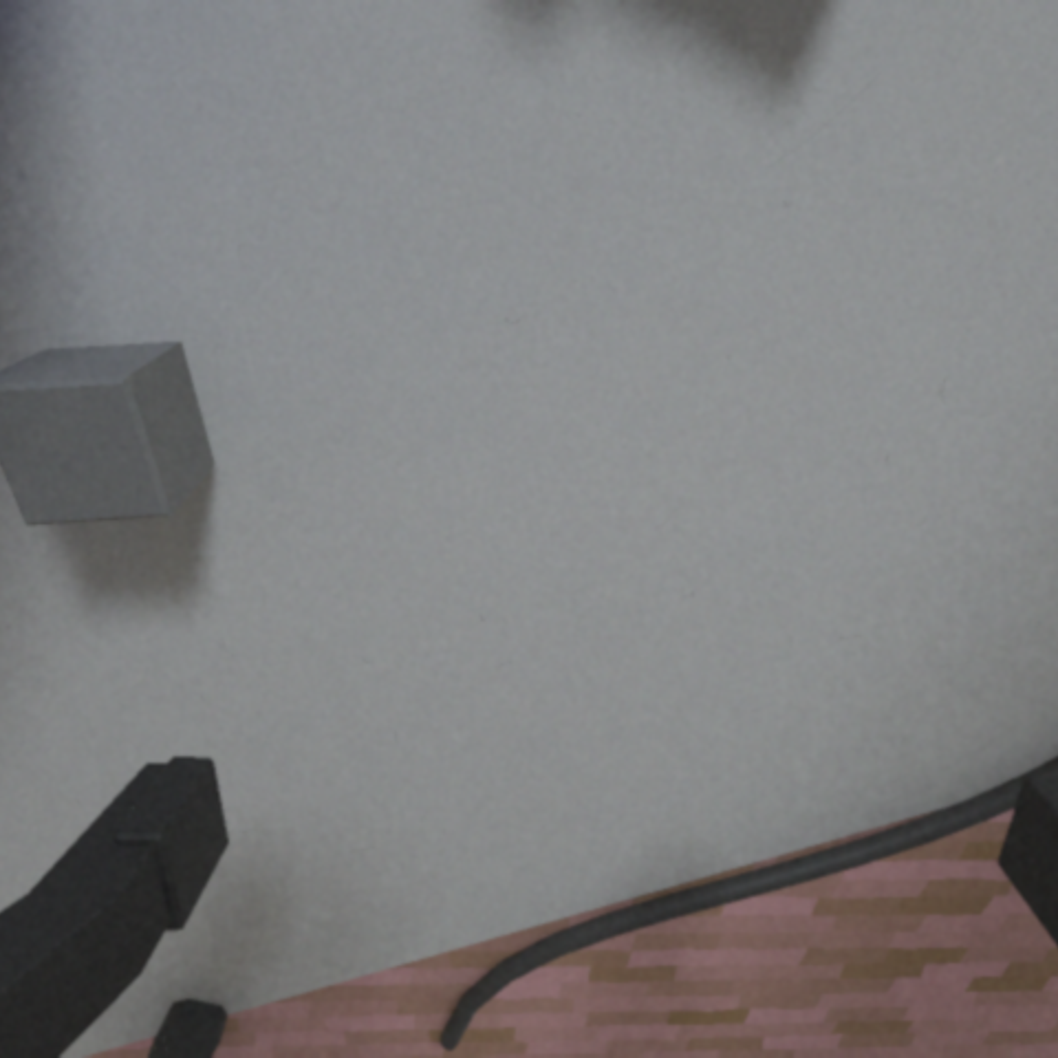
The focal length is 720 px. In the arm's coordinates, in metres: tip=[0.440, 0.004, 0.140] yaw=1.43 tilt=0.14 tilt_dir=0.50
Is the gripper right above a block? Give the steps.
Block: at (98, 430)
Where the gripper would land: (561, 555)
Error right in the image ≈ -0.078 m
Error up in the image ≈ 0.039 m
Image right, in the arm's axes = (cos(yaw), sin(yaw)) = (cos(1.43), sin(1.43)) = (0.140, 0.990)
Image up, in the arm's axes = (-sin(yaw), cos(yaw)) = (-0.990, 0.140)
Move = error right * image right + error up * image up = -0.078 * (0.140, 0.990) + 0.039 * (-0.990, 0.140) = (-0.050, -0.072) m
Target = tip + move = (0.440, 0.004) + (-0.050, -0.072) = (0.390, -0.068) m
Length of the move = sqrt((-0.050)^2 + (-0.072)^2) = 0.088 m
Lined up (within 0.02 m)? 0.088 >= 0.02, so no
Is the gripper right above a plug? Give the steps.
Plug: at (190, 1030)
Where the gripper would land: (561, 555)
Error right in the image ≈ -0.111 m
Error up in the image ≈ -0.160 m
Image right, in the arm's axes = (cos(yaw), sin(yaw)) = (cos(1.43), sin(1.43)) = (0.140, 0.990)
Image up, in the arm's axes = (-sin(yaw), cos(yaw)) = (-0.990, 0.140)
Move = error right * image right + error up * image up = -0.111 * (0.140, 0.990) + (-0.160) * (-0.990, 0.140) = (0.143, -0.132) m
Target = tip + move = (0.440, 0.004) + (0.143, -0.132) = (0.583, -0.128) m
Length of the move = sqrt(0.143^2 + (-0.132)^2) = 0.195 m
Lined up (within 0.02 m)? 0.195 >= 0.02, so no
